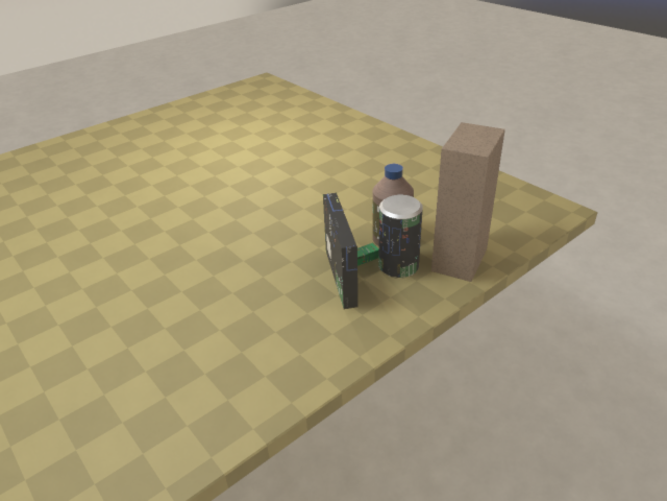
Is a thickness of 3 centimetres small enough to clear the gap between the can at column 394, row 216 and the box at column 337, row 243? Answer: Yes.
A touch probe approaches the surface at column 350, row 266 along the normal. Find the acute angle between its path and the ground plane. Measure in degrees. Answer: 0 degrees.
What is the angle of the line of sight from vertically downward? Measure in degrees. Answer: 53 degrees.
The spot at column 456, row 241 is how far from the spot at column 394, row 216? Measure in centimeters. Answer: 11 centimetres.
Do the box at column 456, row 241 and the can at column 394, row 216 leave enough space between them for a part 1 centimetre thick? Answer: Yes.
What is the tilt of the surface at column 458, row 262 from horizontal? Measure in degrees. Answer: 90 degrees.
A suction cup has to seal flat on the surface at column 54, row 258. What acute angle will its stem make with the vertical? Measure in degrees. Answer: 0 degrees.
